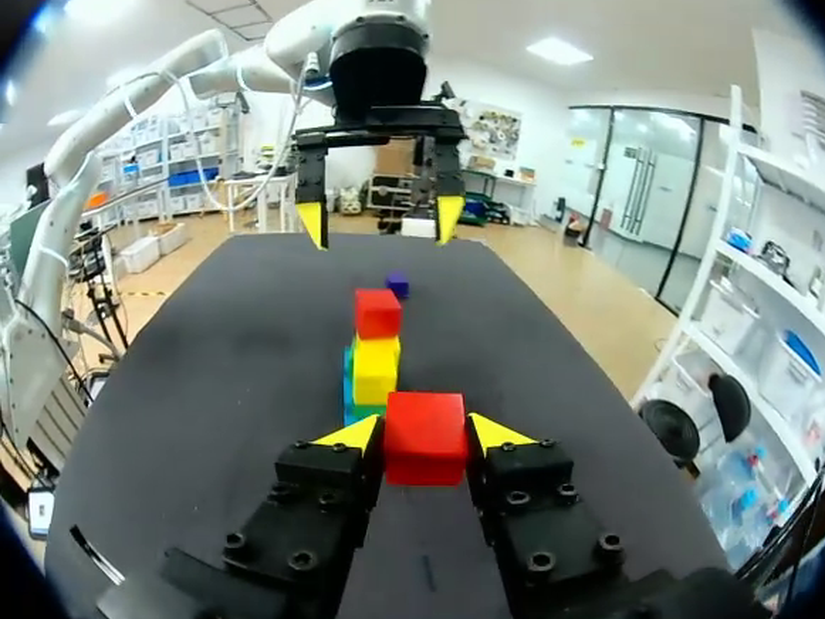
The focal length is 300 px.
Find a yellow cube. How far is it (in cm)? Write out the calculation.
Pixel: (377, 358)
Edge pixels: (377, 340), (377, 405)
Span in the image = 405 − 340 = 65 px
True span ≈ 5.0 cm
Distance = focal length × true span ÷ span in the image = 300 × 5.0 ÷ 65 = 23.1 cm
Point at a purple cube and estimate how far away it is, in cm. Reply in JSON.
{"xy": [399, 283], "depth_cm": 45.9}
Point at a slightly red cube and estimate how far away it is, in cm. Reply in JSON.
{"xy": [423, 422], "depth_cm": 10.5}
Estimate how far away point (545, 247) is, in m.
3.65
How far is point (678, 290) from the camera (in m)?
2.58
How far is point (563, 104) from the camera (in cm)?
377.1
